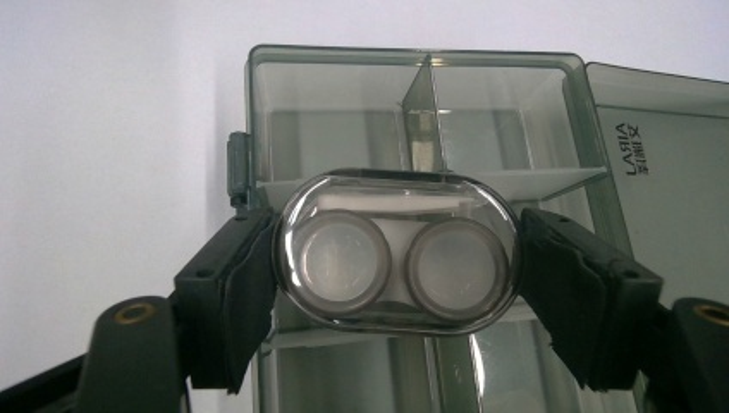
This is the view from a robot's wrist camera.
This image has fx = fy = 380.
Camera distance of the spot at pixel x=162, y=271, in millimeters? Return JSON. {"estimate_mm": 144}
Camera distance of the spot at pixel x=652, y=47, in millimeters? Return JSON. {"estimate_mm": 213}
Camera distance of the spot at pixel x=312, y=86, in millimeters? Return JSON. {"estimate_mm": 148}
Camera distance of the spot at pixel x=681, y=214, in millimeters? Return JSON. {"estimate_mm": 173}
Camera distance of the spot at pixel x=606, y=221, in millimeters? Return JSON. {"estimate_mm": 140}
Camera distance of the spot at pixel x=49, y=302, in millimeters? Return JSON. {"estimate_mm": 135}
